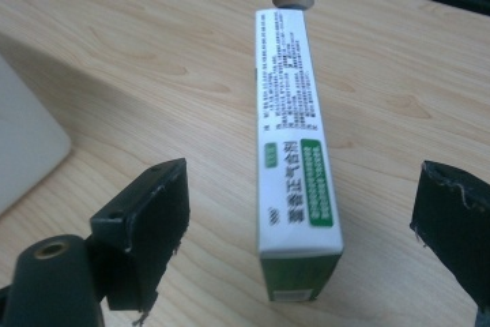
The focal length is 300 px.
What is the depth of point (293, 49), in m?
0.148
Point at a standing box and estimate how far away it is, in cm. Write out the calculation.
Pixel: (293, 130)
Opposite edges: (258, 154), (327, 154)
Span in pixels = 327 - 258 = 69 px
True span ≈ 2.7 cm
Distance from the camera = focal length × true span / span in pixels = 300 × 2.7 / 69 = 11.7 cm
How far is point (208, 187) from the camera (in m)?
0.211
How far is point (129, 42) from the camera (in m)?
0.302
